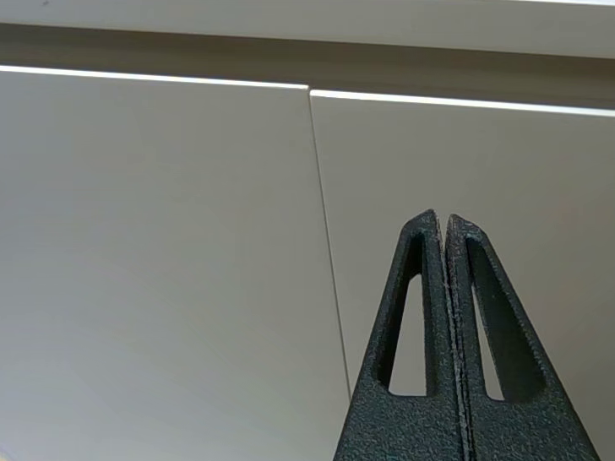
quick q: the surface at (327, 425) under 100 centimetres from the cam? Format: JSON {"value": true}
Q: distance between the surface at (537, 89) and the surface at (176, 84)? (in cm) Format: JSON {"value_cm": 18.5}
How far into the scene is the surface at (537, 89), counting from the camera? (in cm) Format: JSON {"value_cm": 25.6}
